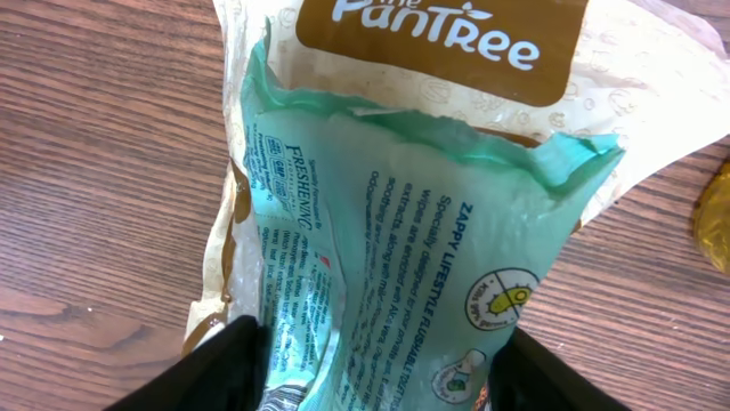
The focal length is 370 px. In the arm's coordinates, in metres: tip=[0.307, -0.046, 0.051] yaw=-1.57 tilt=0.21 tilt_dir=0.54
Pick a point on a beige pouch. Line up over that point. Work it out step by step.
Beige pouch: at (639, 93)
Where the gripper would land: (362, 337)
Gap right in the picture ≈ 0.075 m
Gap up in the picture ≈ 0.062 m
Picture right, in the arm's axes = (cos(yaw), sin(yaw)) = (cos(-1.57), sin(-1.57)) = (0.001, -1.000)
Picture up, in the arm's axes = (-sin(yaw), cos(yaw)) = (1.000, 0.001)
Move = gap right · picture right + gap up · picture up = 0.075 · (0.001, -1.000) + 0.062 · (1.000, 0.001) = (0.062, -0.075) m
Goal = tip + move = (0.307, -0.046) + (0.062, -0.075) = (0.369, -0.121) m
Length of the move = √(0.062² + (-0.075)²) = 0.097 m
Already lined up (within 0.02 m)? 0.097 ≥ 0.02, so no
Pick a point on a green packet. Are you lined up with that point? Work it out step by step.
Green packet: at (398, 239)
Where the gripper would land: (362, 337)
Gap right in the picture ≈ 0.009 m
Gap up in the picture ≈ 0.034 m
Picture right, in the arm's axes = (cos(yaw), sin(yaw)) = (cos(-1.57), sin(-1.57)) = (0.001, -1.000)
Picture up, in the arm's axes = (-sin(yaw), cos(yaw)) = (1.000, 0.001)
Move = gap right · picture right + gap up · picture up = 0.009 · (0.001, -1.000) + 0.034 · (1.000, 0.001) = (0.034, -0.009) m
Goal = tip + move = (0.307, -0.046) + (0.034, -0.009) = (0.341, -0.055) m
Length of the move = √(0.034² + (-0.009)²) = 0.035 m
Lined up (within 0.02 m)? 0.035 ≥ 0.02, so no
